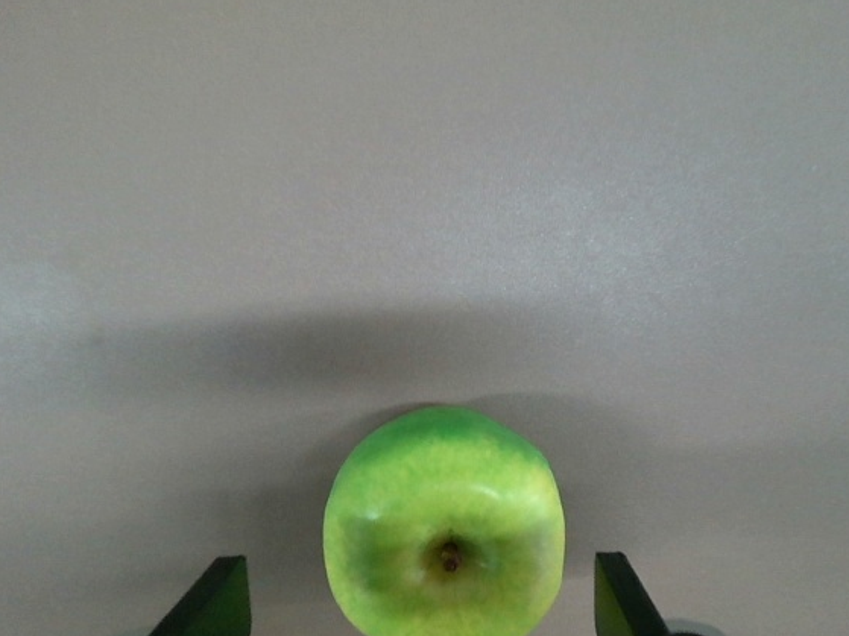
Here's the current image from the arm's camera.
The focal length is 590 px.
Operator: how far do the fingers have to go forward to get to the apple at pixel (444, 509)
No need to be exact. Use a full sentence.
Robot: Along the gripper's pointing direction, the apple at pixel (444, 509) lies ahead of the fingertips by 1 cm.
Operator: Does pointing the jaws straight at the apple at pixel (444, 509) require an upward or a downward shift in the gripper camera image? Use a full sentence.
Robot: To point straight at the apple at pixel (444, 509), the robot's hand shifts in its camera picture up.
